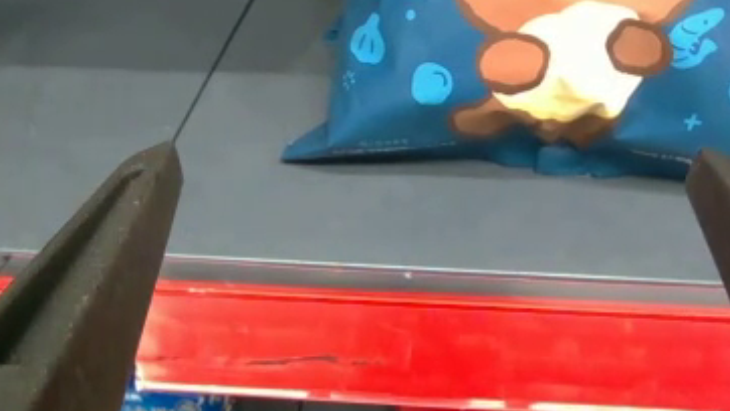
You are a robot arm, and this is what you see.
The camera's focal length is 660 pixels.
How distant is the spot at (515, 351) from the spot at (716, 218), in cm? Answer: 13.0
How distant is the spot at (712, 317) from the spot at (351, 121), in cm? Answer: 15.1
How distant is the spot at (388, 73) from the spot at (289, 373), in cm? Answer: 11.8
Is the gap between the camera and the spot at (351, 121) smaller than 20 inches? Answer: Yes.
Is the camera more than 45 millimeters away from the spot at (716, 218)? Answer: Yes.
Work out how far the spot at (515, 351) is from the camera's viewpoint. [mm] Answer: 231
